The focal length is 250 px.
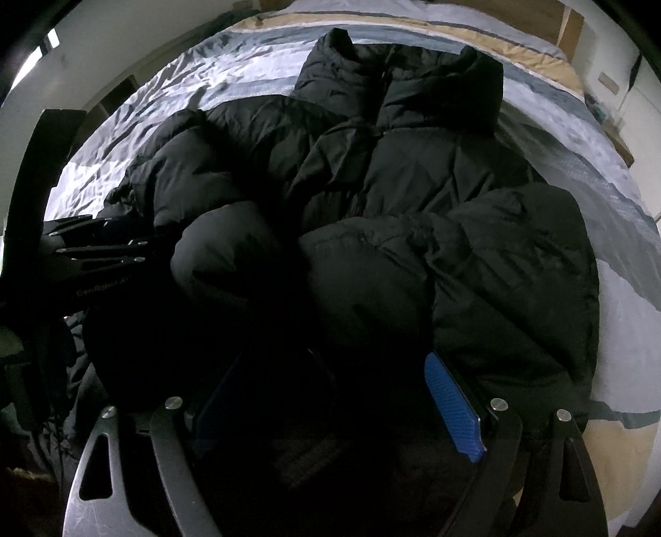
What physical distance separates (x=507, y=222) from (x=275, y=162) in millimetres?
207

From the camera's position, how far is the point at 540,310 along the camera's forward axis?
10.0 cm

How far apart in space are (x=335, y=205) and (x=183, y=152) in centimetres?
14.4

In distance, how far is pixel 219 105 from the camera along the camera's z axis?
0.254 m

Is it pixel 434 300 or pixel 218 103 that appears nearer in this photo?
pixel 434 300

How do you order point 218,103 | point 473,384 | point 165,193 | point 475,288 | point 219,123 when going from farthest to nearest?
point 218,103 → point 219,123 → point 165,193 → point 475,288 → point 473,384

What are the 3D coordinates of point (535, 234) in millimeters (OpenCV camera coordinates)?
(125, -30, 122)

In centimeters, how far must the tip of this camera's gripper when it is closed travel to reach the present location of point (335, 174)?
15.5

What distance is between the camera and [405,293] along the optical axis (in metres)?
0.103

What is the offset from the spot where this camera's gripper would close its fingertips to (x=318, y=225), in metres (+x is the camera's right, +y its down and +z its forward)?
(-0.017, -0.084, 0.079)

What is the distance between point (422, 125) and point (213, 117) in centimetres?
25.4

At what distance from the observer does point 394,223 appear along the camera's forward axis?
12.2 cm

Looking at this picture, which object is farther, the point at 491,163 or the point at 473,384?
the point at 491,163

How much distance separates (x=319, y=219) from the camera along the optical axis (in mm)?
209

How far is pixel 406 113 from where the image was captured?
0.752 ft

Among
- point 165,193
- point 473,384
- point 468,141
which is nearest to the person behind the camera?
point 473,384

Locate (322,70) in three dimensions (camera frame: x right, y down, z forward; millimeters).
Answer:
(-20, -291, 259)

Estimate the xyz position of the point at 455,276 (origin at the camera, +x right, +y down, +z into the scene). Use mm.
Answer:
(53, -2, 104)

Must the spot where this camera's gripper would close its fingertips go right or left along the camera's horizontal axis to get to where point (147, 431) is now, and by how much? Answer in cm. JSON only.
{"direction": "left", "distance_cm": 6.1}

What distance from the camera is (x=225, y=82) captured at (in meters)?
0.407

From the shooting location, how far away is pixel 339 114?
246 millimetres

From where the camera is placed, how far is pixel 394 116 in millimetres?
234

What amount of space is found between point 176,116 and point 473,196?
0.315 meters

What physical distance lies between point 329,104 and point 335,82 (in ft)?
0.132

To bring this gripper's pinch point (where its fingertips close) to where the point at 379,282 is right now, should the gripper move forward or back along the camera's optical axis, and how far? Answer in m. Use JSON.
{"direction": "back", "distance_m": 0.024}

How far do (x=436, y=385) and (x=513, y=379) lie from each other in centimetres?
4.4

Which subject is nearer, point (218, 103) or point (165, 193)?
point (165, 193)
